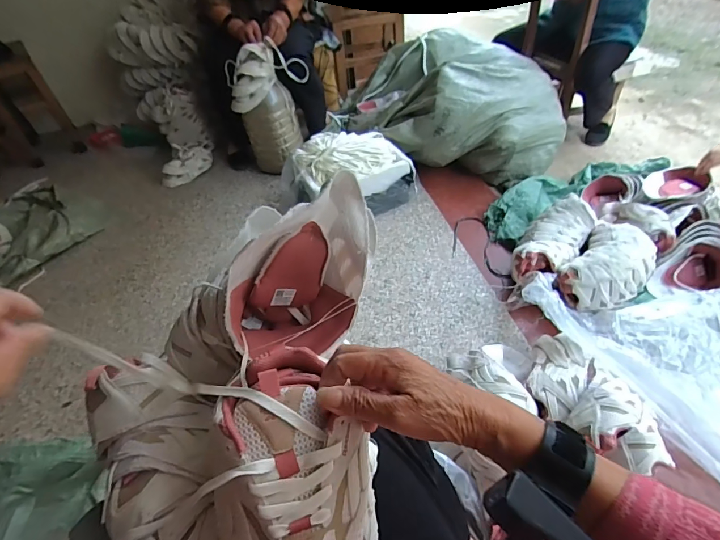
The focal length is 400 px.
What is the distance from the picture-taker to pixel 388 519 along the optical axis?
1.273ft

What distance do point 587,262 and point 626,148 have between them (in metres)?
1.36

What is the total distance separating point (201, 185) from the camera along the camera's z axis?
5.483ft

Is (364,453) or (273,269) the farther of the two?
(273,269)

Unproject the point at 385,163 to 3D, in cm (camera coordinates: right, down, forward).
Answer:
(8.9, -36.8, 138.0)

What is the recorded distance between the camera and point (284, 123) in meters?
1.59

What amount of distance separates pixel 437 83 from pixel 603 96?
946mm

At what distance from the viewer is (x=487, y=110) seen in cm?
140.2

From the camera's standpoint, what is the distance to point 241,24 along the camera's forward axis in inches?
59.15

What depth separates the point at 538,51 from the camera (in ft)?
6.64

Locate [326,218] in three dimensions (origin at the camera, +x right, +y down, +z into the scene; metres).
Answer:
(-0.037, -0.057, 0.444)

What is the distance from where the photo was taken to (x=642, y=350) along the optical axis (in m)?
0.95

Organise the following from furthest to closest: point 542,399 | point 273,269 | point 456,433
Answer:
point 542,399 → point 273,269 → point 456,433

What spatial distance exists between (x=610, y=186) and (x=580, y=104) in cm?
62.9

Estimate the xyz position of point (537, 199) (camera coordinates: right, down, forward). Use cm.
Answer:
(62.9, -24.9, 142.5)

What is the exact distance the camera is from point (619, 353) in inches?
31.46

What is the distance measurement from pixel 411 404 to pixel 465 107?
131.8cm

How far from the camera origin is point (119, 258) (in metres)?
1.38

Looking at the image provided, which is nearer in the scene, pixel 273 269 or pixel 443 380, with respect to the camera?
pixel 443 380

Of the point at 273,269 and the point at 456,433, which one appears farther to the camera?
the point at 273,269

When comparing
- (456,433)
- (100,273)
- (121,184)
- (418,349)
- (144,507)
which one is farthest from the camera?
(121,184)

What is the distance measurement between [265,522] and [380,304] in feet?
2.81

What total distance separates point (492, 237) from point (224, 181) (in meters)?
1.10
